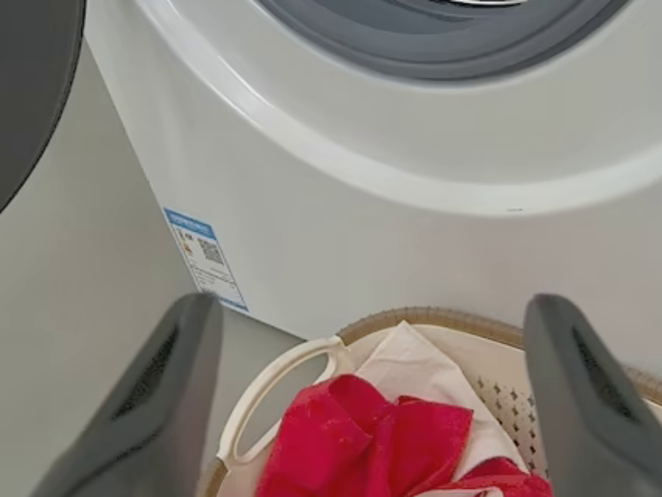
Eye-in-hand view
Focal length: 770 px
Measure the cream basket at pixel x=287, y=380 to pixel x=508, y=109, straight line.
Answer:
22.4 centimetres
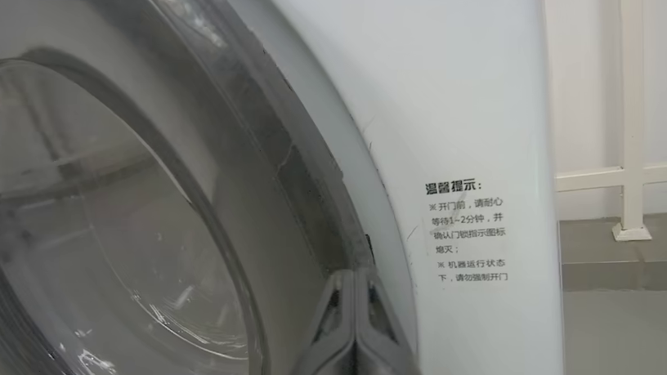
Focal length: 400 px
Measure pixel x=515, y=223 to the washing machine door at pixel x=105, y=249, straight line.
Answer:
34.3 centimetres
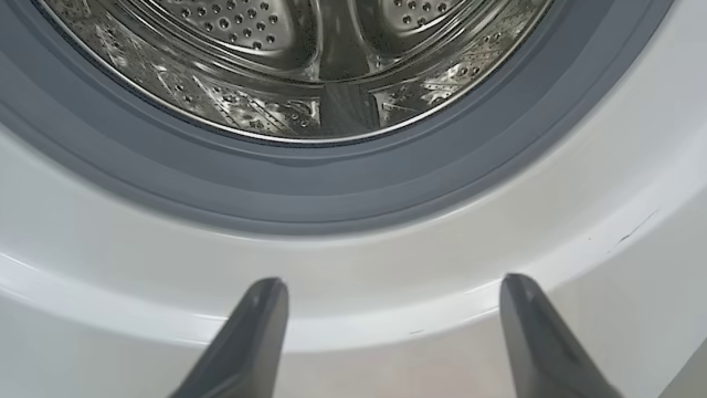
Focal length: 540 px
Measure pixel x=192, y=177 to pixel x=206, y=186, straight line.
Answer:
0.8 centimetres
